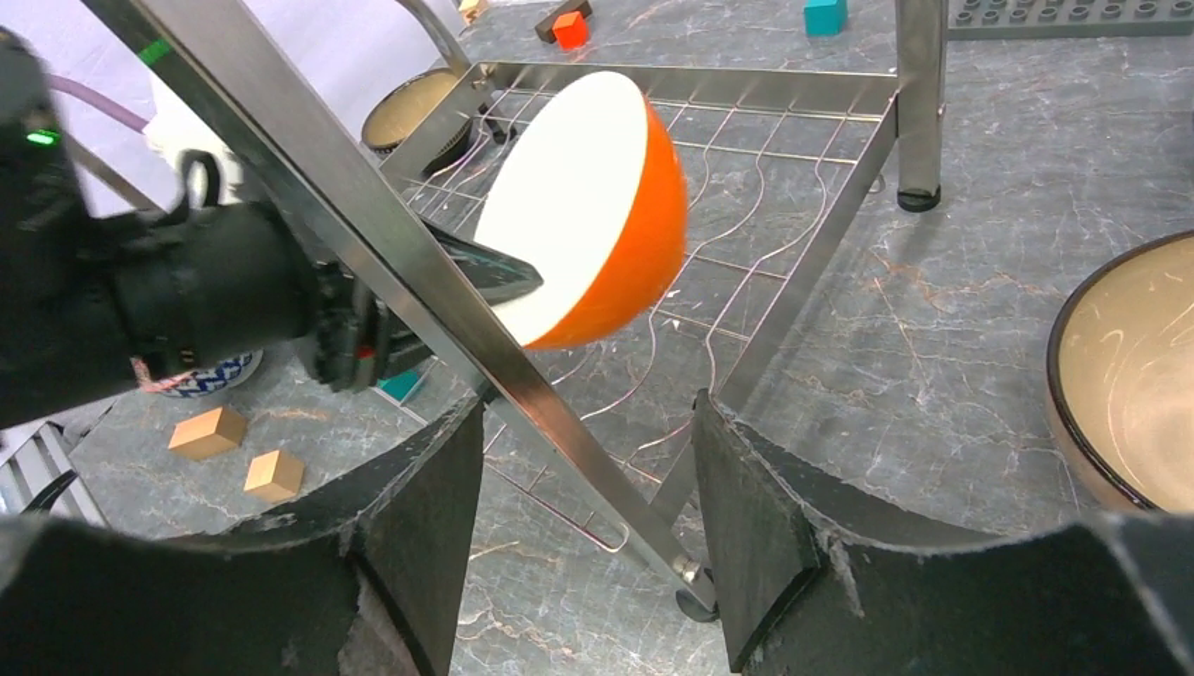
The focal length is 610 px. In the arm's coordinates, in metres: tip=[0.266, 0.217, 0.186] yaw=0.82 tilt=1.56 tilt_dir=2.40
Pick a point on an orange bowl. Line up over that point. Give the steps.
Orange bowl: pixel (586, 204)
Spot straight below the gripper: (648, 485)
Error right in the image ≈ -0.022 m
Error up in the image ≈ 0.139 m
Image right, in the arm's axes = (cos(yaw), sin(yaw)) = (cos(0.82), sin(0.82)) = (0.682, 0.731)
Image up, in the arm's axes = (-sin(yaw), cos(yaw)) = (-0.731, 0.682)
Move = error right * image right + error up * image up = -0.022 * (0.682, 0.731) + 0.139 * (-0.731, 0.682) = (-0.117, 0.079) m
Goal = tip + move = (0.266, 0.217) + (-0.117, 0.079) = (0.149, 0.296) m
Distance to move = sqrt((-0.117)^2 + 0.079^2) = 0.141 m
Already lined up (within 0.02 m)? 0.141 >= 0.02, so no
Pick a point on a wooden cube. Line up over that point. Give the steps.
Wooden cube: pixel (209, 435)
Spot straight below the gripper: (648, 485)
Error right in the image ≈ -0.386 m
Error up in the image ≈ 0.153 m
Image right, in the arm's axes = (cos(yaw), sin(yaw)) = (cos(0.82), sin(0.82)) = (0.682, 0.731)
Image up, in the arm's axes = (-sin(yaw), cos(yaw)) = (-0.731, 0.682)
Move = error right * image right + error up * image up = -0.386 * (0.682, 0.731) + 0.153 * (-0.731, 0.682) = (-0.375, -0.178) m
Goal = tip + move = (0.266, 0.217) + (-0.375, -0.178) = (-0.109, 0.039) m
Distance to move = sqrt((-0.375)^2 + (-0.178)^2) = 0.415 m
Already lined up (within 0.02 m)? 0.415 >= 0.02, so no
